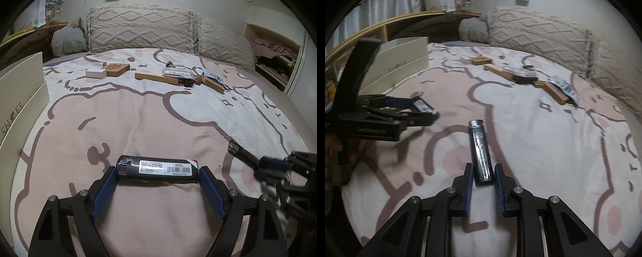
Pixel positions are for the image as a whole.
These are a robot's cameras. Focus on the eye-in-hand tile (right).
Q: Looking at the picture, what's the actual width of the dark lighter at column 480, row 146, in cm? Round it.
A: roughly 2 cm
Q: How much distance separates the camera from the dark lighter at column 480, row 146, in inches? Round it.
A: 5 in or so.
